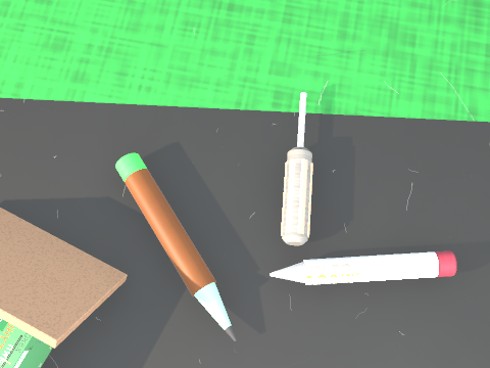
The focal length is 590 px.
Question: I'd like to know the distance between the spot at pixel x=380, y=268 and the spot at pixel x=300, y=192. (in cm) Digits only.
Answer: 7

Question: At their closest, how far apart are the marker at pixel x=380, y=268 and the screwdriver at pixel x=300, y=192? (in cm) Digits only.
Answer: 1

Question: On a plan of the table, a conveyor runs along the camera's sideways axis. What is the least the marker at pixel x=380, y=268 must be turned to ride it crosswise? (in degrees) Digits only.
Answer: 89

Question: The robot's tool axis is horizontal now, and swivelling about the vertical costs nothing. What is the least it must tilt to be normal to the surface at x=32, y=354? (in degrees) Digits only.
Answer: 0

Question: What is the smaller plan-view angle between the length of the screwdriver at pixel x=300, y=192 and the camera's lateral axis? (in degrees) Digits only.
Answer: 85

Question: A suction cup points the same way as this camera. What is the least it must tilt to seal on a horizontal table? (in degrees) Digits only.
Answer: 19

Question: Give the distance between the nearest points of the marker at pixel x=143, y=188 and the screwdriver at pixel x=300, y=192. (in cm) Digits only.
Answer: 5

